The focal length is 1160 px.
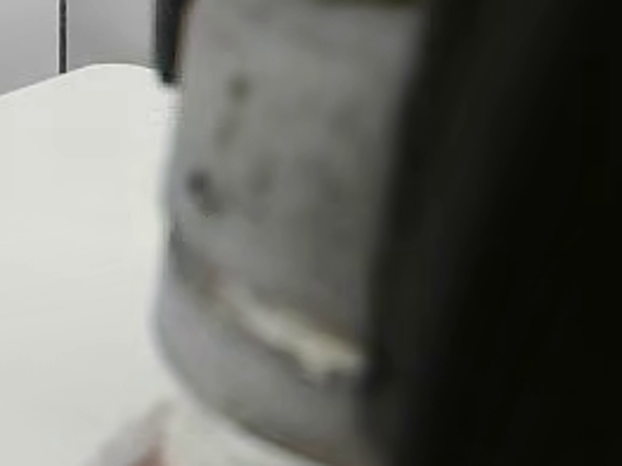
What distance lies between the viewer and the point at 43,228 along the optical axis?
1.503ft

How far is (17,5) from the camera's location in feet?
2.297

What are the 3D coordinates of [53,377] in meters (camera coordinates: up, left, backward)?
(-0.046, 0.081, -0.363)

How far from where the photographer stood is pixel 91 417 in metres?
0.347

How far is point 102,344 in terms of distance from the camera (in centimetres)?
38.6

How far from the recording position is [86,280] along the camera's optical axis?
426 millimetres

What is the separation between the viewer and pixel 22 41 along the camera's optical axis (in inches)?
28.08

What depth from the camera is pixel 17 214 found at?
0.466 m

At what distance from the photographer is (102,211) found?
0.481 meters

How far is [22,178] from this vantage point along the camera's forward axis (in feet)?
1.641
